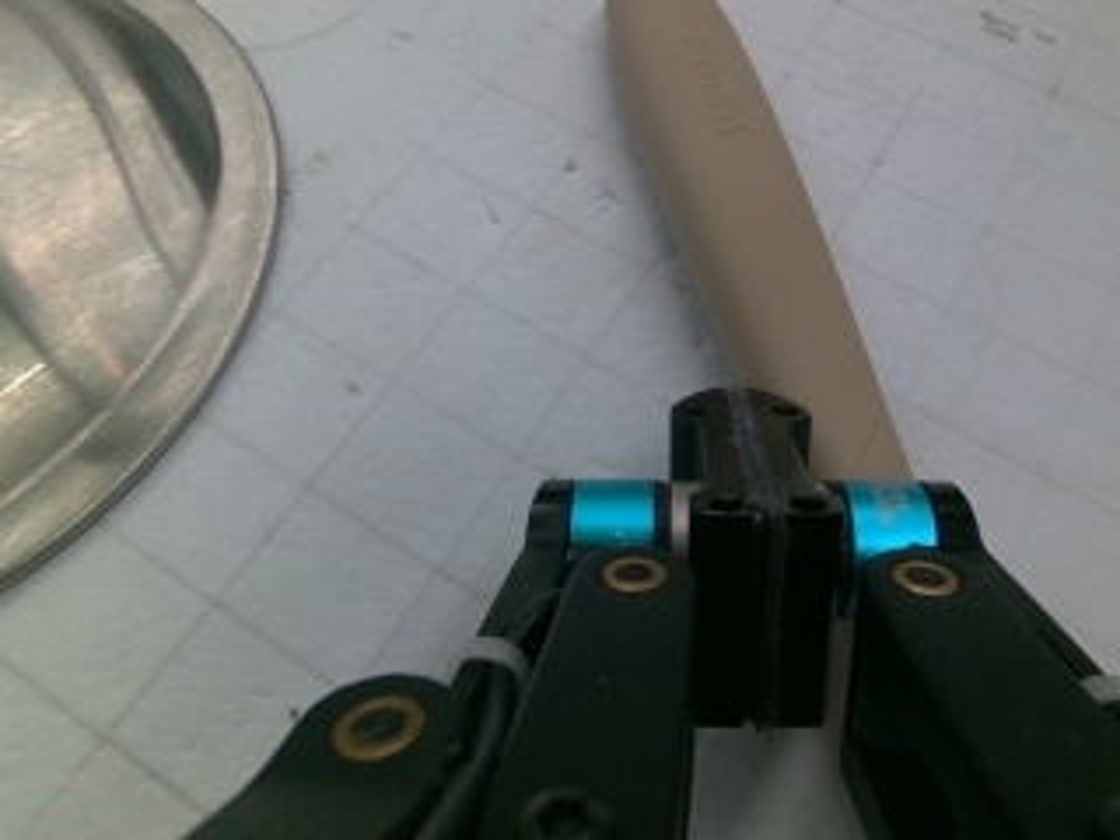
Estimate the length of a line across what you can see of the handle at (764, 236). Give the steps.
Actual size: about 1.9 cm
Edges: (689, 269), (815, 215)
Size in pixels = sqrt((815 - 689)^2 + (269 - 215)^2) = 137 px
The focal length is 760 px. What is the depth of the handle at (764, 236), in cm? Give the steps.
Distance from the camera = focal length * actual size / size in pixels = 760 * 1.9 / 137 = 10.5 cm
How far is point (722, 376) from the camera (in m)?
0.122
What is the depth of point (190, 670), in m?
0.101
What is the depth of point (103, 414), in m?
0.112
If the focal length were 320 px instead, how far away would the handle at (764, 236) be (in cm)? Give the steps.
Distance from the camera = focal length * actual size / size in pixels = 320 * 1.9 / 137 = 4.4 cm
